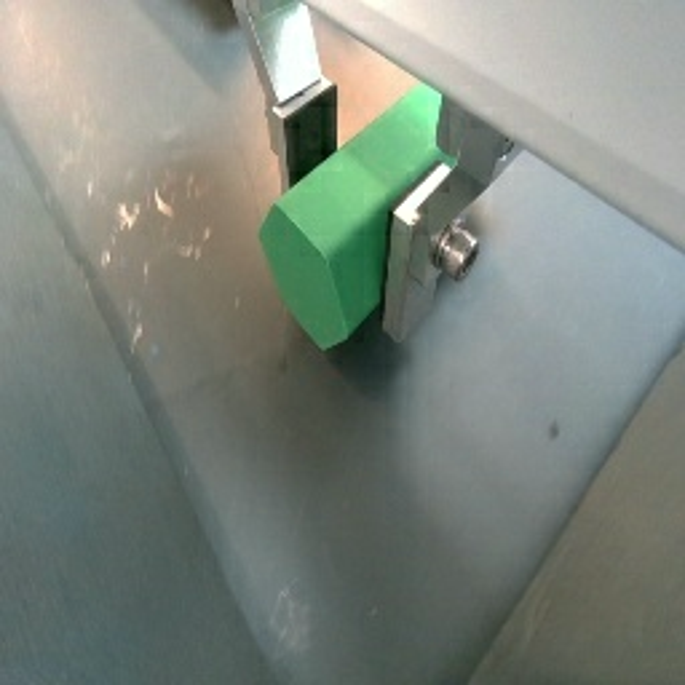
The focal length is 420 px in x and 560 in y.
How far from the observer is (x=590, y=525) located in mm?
118

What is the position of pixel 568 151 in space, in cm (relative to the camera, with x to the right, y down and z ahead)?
(3.7, -2.3, 6.5)

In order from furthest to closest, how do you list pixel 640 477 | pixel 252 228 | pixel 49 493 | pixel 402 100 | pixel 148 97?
pixel 148 97 → pixel 252 228 → pixel 402 100 → pixel 640 477 → pixel 49 493

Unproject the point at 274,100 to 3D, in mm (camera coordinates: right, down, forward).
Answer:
(-19, -58, 132)

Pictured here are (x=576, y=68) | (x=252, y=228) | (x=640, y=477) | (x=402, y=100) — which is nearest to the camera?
(x=576, y=68)

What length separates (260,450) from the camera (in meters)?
0.14

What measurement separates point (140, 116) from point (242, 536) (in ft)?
0.55

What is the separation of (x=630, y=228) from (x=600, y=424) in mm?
82

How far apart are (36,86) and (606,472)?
28.6cm

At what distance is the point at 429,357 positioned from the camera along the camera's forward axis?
155mm

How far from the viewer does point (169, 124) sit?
0.21 metres

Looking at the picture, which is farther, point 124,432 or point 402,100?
point 402,100

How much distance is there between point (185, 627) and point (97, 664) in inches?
0.79

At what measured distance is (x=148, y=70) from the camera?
0.22 meters

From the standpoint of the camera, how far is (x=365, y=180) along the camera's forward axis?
129 mm

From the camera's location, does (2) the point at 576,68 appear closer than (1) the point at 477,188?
Yes

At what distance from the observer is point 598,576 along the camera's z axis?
0.346ft

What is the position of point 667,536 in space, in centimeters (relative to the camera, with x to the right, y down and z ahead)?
(8.3, 3.7, 10.4)

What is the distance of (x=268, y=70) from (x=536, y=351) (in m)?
0.12

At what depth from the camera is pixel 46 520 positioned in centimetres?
9.2

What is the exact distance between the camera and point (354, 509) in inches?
5.14

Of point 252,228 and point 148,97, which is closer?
point 252,228

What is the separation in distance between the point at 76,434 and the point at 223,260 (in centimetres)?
7.8
